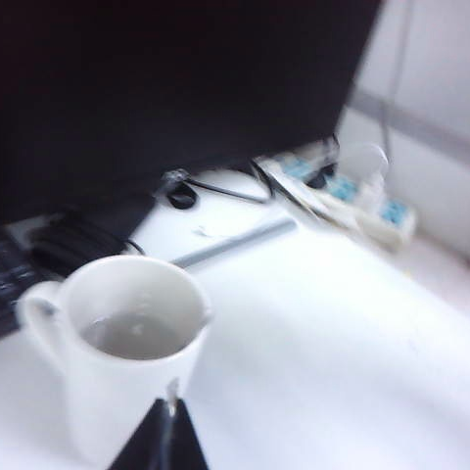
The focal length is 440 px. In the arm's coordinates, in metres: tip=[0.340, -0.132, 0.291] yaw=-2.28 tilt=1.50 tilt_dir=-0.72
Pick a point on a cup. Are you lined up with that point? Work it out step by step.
Cup: pixel (129, 363)
Spot straight below the gripper: below the picture
Error right in the picture ~ -0.018 m
Error up in the picture ~ 0.084 m
Picture right, in the arm's axes = (cos(yaw), sin(yaw)) = (cos(-2.28), sin(-2.28)) = (-0.651, -0.759)
Picture up, in the arm's axes = (-sin(yaw), cos(yaw)) = (0.759, -0.651)
Move = error right * picture right + error up * picture up = -0.018 * (-0.651, -0.759) + 0.084 * (0.759, -0.651) = (0.075, -0.041) m
Goal = tip + move = (0.340, -0.132) + (0.075, -0.041) = (0.415, -0.173) m
Distance to move = sqrt(0.075**2 + (-0.041)**2) = 0.085 m
Lined up (within 0.02 m)? 0.085 >= 0.02, so no
